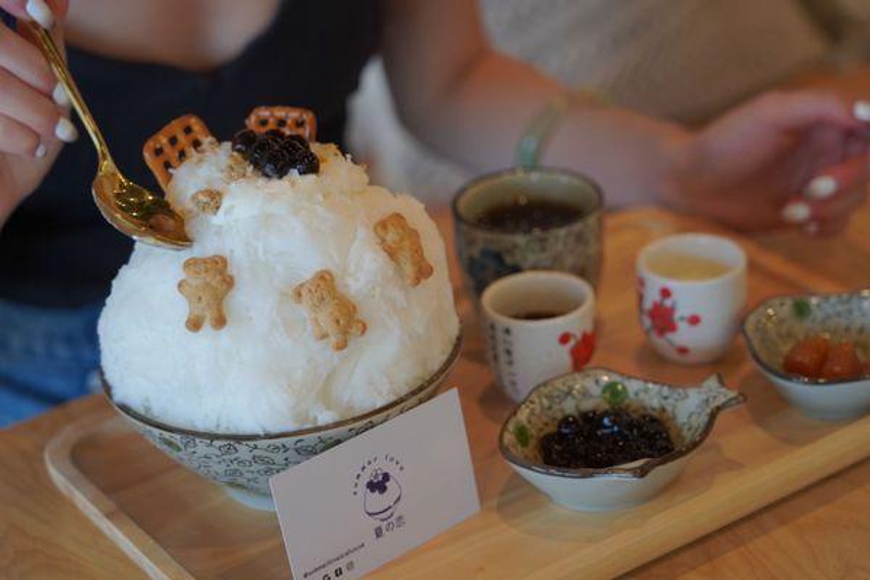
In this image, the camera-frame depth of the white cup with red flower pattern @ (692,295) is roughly 872 millimeters.
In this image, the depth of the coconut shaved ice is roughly 711 millimeters.
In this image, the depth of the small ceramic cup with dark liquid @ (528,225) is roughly 950 millimeters.
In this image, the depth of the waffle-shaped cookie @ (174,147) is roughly 772 millimeters.
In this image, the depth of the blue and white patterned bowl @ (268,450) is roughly 724 millimeters.
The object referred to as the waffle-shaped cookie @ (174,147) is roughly 34 millimeters long.
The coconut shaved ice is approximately 158 millimeters in width.
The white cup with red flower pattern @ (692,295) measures 58 millimeters across.
